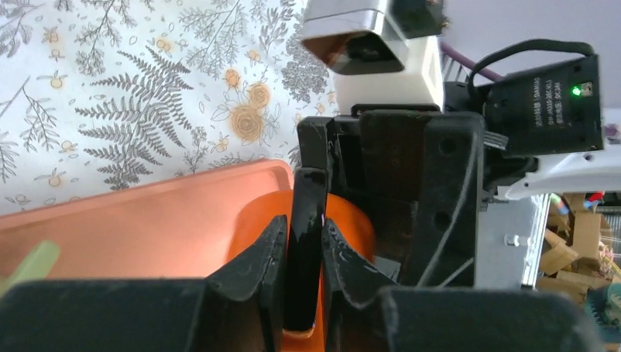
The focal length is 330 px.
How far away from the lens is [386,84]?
169mm

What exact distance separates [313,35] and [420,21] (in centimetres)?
4.6

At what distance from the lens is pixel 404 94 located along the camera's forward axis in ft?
0.561

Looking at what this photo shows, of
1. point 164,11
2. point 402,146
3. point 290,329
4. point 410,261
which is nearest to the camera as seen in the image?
point 290,329

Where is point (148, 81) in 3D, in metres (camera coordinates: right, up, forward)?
(-0.168, 0.097, 0.342)

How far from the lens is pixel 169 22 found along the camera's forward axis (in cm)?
36.0

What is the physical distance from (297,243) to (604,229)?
4.051 meters

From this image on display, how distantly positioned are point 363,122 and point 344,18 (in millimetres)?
54

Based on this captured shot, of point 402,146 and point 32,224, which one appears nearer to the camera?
point 402,146

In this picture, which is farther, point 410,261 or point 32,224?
point 32,224

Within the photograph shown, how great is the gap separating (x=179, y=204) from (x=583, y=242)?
3.415m

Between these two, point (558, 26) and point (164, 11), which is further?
point (558, 26)

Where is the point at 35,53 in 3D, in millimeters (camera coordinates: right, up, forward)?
(-241, 107, 288)

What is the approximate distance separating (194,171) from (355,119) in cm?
23.2

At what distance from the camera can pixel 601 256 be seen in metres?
2.629

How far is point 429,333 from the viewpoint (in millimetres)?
31

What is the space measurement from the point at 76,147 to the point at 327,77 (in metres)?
0.330

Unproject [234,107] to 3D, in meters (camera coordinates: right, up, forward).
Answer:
(-0.091, 0.082, 0.398)

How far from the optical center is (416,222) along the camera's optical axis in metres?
0.152

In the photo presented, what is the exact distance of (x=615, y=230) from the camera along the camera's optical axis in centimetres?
303.4

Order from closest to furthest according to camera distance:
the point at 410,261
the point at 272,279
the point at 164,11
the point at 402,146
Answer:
the point at 272,279, the point at 410,261, the point at 402,146, the point at 164,11

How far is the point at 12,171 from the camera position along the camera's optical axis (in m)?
0.272

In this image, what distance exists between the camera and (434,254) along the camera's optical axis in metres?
0.146
